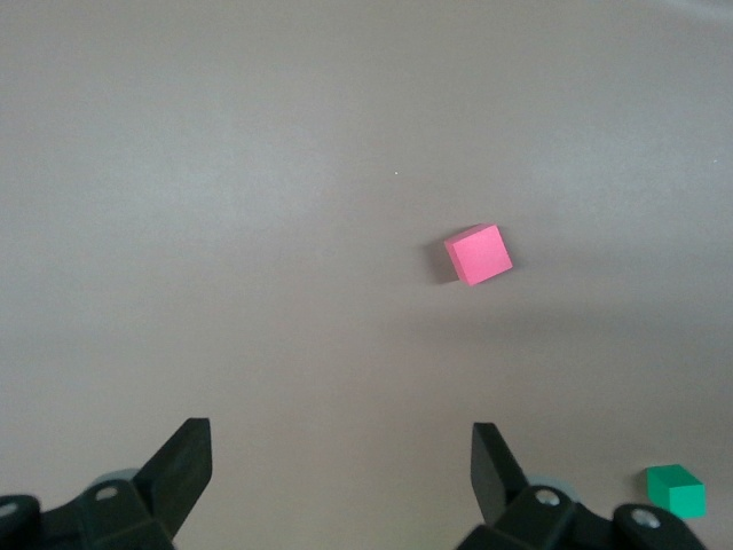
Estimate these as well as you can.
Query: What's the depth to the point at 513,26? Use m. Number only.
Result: 0.57
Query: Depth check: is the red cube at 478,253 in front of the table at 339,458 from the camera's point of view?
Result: yes
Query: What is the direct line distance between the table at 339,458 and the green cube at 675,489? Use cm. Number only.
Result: 47
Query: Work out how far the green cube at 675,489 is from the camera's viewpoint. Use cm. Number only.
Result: 62
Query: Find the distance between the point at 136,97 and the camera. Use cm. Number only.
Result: 58
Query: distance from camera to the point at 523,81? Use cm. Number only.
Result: 58
